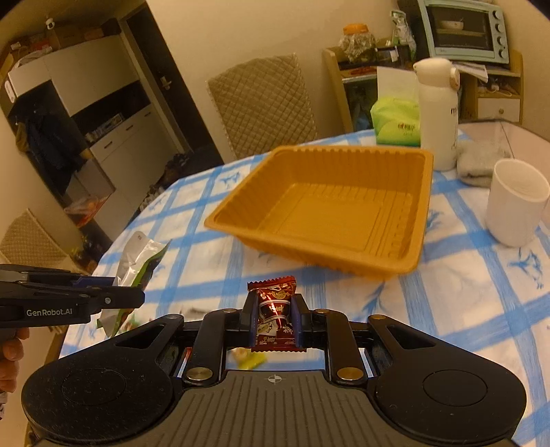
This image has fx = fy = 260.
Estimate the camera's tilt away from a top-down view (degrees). 52 deg.
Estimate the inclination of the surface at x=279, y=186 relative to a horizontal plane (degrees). 73 deg.
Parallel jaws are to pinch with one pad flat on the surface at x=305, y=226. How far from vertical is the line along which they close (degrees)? 1 deg.
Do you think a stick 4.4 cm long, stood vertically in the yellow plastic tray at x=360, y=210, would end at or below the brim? Yes.
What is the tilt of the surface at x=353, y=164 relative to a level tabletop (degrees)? 76 deg.
